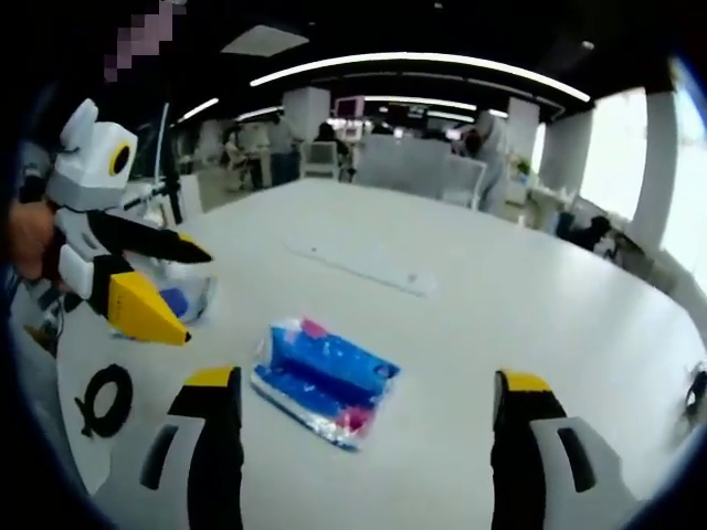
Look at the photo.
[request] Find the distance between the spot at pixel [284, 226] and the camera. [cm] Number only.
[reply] 55.1
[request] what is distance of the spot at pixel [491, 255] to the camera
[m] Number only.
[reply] 0.484
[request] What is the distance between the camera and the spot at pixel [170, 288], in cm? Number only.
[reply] 29.7
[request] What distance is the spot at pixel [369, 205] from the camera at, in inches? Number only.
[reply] 28.4
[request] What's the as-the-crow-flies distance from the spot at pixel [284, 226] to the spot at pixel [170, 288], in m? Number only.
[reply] 0.318
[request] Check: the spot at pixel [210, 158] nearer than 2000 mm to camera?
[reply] No.
